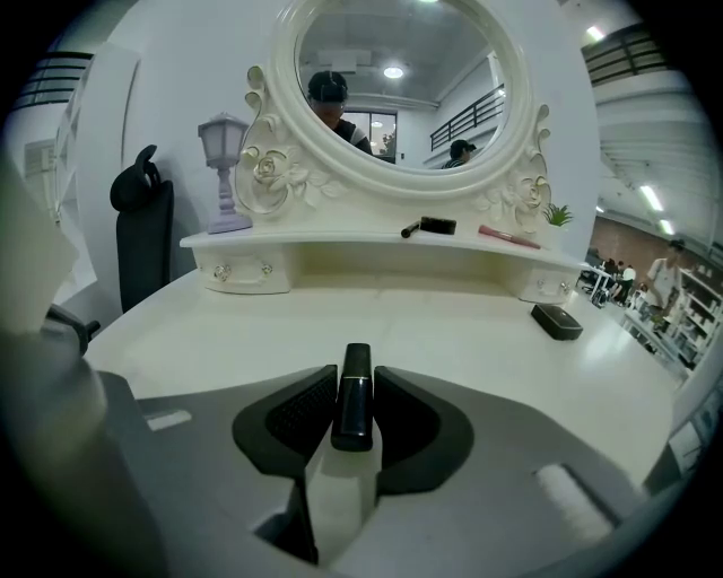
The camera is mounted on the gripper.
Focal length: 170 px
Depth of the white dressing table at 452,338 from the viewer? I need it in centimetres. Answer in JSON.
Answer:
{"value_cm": 16.4}
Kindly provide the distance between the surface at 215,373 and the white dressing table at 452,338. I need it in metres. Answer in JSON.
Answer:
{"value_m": 0.231}
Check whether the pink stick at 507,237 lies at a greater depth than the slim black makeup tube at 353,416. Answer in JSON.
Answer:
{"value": true}
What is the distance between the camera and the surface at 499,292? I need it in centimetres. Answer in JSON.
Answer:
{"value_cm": 25.5}
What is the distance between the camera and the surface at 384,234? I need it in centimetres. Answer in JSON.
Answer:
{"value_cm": 19.3}
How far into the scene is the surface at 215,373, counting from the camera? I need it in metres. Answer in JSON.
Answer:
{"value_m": 0.112}
